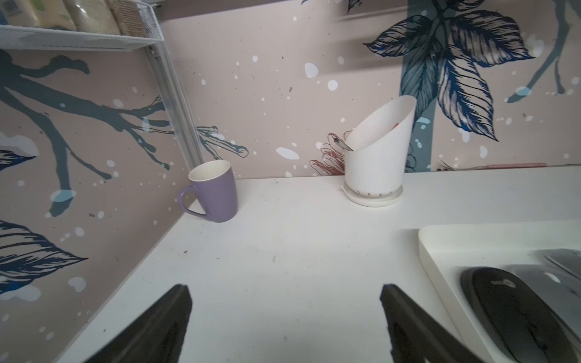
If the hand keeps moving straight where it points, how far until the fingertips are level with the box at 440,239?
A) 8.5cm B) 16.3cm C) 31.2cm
B) 16.3cm
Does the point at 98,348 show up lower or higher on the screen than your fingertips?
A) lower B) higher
A) lower
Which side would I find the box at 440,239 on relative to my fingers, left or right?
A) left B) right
B) right
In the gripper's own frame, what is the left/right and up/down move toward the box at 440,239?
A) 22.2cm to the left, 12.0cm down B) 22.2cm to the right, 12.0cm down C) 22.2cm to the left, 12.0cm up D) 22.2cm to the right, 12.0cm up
B) 22.2cm to the right, 12.0cm down
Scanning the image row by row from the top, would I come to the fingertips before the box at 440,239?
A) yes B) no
B) no
